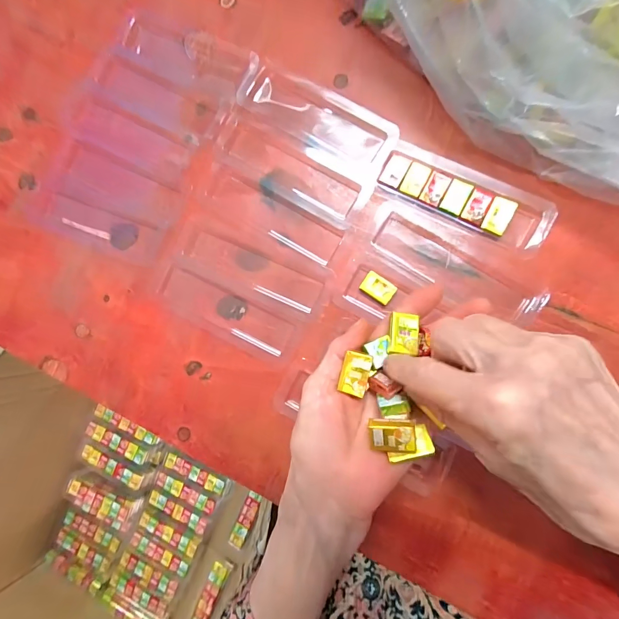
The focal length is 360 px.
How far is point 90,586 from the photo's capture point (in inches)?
26.06

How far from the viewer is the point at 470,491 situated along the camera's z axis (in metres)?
0.27

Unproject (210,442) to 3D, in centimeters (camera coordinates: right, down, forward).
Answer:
(-8.2, 11.1, 29.9)

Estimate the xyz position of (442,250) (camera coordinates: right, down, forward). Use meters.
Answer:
(0.104, -0.046, 0.282)

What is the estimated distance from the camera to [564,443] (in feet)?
0.45

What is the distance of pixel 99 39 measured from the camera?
1.143ft

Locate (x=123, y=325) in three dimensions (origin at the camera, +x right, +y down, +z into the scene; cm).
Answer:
(-16.7, 1.5, 32.2)

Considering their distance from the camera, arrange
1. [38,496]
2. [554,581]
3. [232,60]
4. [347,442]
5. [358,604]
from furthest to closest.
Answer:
[38,496] > [232,60] > [358,604] > [554,581] > [347,442]

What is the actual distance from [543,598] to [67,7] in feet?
2.16

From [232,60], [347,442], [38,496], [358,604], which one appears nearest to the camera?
[347,442]

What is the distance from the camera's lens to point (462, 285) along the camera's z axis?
0.28m

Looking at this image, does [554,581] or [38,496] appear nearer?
[554,581]

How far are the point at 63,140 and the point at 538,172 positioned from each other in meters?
0.42

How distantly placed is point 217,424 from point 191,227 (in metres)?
0.17

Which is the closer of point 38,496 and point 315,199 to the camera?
point 315,199

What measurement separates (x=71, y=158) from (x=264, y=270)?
0.22 metres

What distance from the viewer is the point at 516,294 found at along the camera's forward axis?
268 mm

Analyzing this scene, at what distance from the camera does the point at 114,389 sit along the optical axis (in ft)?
1.04

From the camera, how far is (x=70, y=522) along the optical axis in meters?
0.68

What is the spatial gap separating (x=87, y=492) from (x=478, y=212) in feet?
2.46

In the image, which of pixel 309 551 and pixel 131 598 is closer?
pixel 309 551

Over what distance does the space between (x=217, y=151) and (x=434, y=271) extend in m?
0.21

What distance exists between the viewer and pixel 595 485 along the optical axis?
13.6 centimetres
